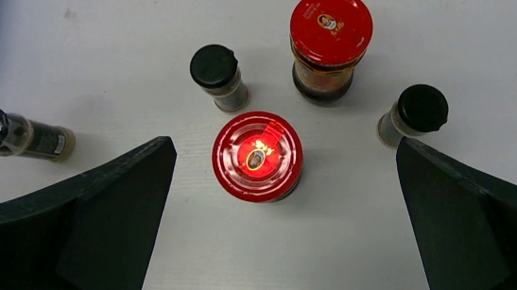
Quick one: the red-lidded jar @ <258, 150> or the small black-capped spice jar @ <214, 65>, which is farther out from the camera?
The small black-capped spice jar.
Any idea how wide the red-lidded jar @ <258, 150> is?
~0.065 m.
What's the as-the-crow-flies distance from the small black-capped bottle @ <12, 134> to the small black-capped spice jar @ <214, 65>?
~0.186 m.
